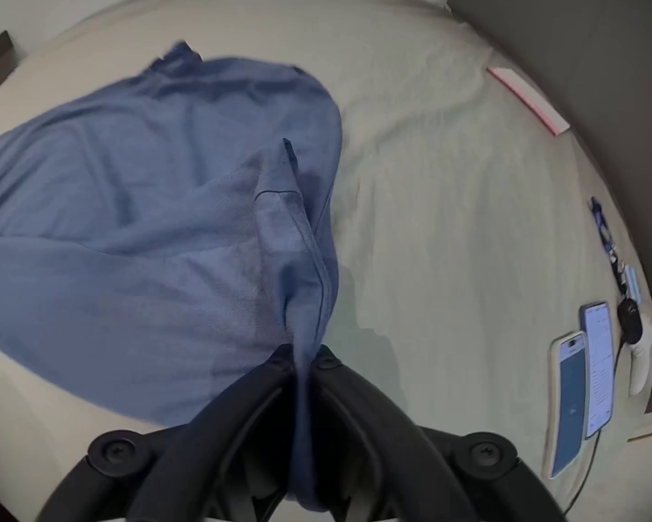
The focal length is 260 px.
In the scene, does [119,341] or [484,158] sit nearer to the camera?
[119,341]

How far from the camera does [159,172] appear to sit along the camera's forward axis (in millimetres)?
195

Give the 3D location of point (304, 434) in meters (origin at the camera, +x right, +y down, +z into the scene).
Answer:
(-0.007, 0.070, 0.090)

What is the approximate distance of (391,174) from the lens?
0.756 feet

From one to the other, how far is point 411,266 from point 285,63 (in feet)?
1.04

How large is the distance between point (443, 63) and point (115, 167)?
0.55 meters

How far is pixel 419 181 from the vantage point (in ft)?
0.76

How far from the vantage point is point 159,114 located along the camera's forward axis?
0.22 metres

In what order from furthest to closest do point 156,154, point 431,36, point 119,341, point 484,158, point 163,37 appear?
point 431,36, point 163,37, point 484,158, point 156,154, point 119,341

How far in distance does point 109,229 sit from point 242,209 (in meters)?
0.12

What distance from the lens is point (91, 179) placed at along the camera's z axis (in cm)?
18.6

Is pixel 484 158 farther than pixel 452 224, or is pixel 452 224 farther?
pixel 484 158

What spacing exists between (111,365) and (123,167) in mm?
186

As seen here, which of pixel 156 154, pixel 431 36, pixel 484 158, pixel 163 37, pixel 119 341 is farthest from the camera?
pixel 431 36

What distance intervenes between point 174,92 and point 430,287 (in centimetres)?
34.2

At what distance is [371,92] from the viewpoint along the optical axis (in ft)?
0.92

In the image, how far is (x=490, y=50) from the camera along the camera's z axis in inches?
19.28

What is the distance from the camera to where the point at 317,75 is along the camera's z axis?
283 millimetres

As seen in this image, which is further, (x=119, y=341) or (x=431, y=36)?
(x=431, y=36)

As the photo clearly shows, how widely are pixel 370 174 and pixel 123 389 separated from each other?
267mm

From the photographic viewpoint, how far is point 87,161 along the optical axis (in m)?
0.20

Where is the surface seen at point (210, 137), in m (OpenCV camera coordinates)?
(-0.111, -0.119, 0.216)

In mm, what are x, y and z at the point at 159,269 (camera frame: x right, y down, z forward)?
(-120, 8, 162)
